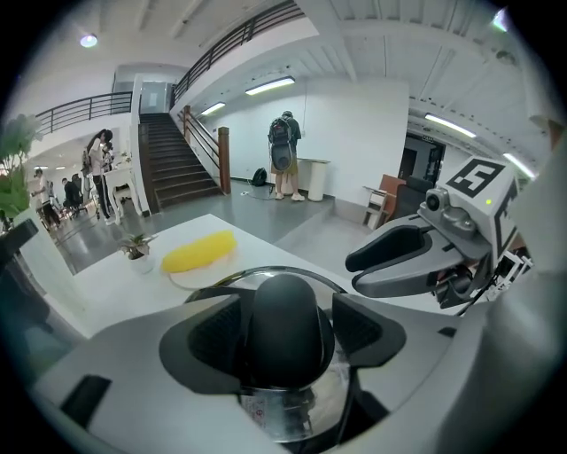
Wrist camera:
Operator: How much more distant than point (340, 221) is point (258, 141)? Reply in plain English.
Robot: About 0.73 m further away.
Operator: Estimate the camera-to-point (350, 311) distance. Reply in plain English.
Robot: 0.08 m or so.
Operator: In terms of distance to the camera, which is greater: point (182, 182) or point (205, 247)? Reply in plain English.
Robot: Point (182, 182), it's more distant.
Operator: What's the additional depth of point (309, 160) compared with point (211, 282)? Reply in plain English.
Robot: Approximately 2.15 m.
